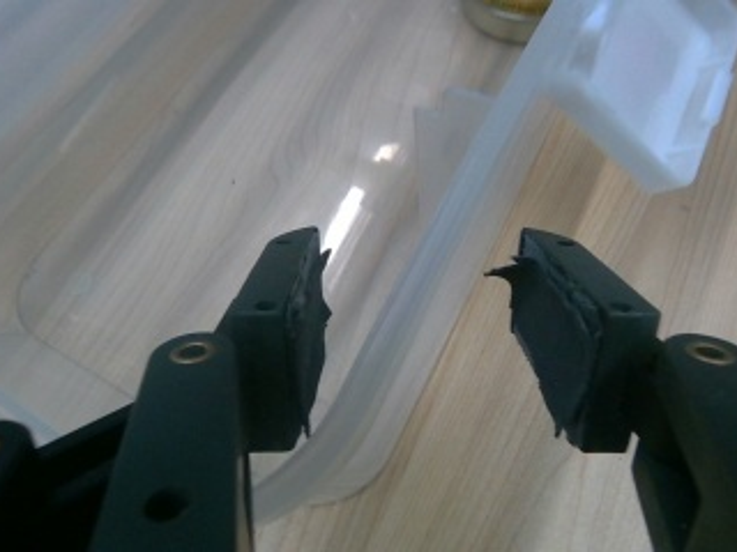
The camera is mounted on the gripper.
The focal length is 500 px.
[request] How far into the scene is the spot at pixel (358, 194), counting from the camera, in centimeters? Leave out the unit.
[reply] 21.5
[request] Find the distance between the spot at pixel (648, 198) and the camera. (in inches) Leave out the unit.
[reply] 7.7
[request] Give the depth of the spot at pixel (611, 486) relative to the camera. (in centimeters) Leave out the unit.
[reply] 15.6
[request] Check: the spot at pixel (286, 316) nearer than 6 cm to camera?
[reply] No.
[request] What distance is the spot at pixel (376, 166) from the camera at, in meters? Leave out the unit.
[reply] 0.219
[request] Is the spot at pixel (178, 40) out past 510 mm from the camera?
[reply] No.
